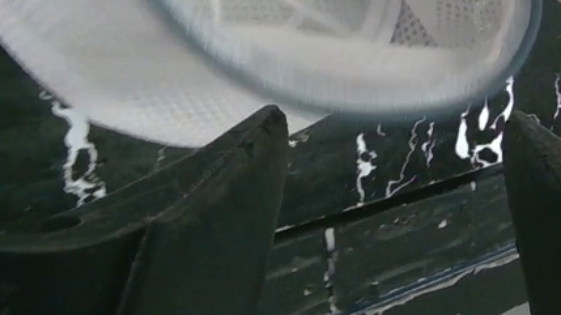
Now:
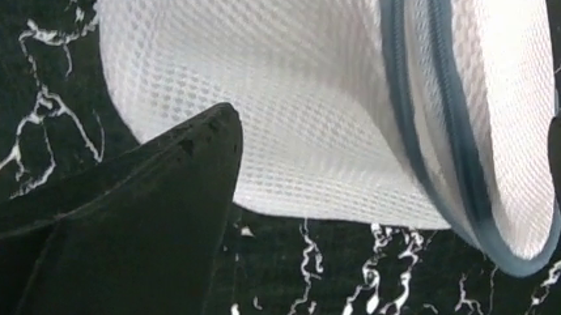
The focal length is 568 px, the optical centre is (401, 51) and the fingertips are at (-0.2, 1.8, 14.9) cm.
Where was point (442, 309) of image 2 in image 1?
[544, 117]
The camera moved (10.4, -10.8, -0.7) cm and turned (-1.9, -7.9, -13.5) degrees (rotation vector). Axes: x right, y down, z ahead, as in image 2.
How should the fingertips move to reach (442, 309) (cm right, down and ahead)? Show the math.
In image 1: (544, 117)
Lens distortion: small
With the camera's turn undone = (544, 117) rotated by (1.9, 7.9, 13.5) degrees = (611, 143)
Disparity in x = 611 − 442 = 169 px
Pixels from centre = 611 − 401 = 210 px
Depth = (focal length × move right − pixels from centre × move ahead) ÷ disparity = (568 × 10.4 − 210 × (-0.7)) ÷ 169 = (5907.2 − (-147)) ÷ 169 = 6054.2 ÷ 169 = 35.8 cm
Right of the camera = (x − centre x) × depth ÷ focal length = (442 − 401) × 35.8 ÷ 568 = 2.6 cm
Down from the camera = (y − centre y) × depth ÷ focal length = (309 − 51) × 35.8 ÷ 568 = 16.3 cm
From the fingertips = (right, down, depth) − fingertips = (2.6, 16.3, 35.8) − (-0.2, 1.8, 14.9) = (2.8, 14.5, 20.9) cm
Is that point where the fingertips would close? no
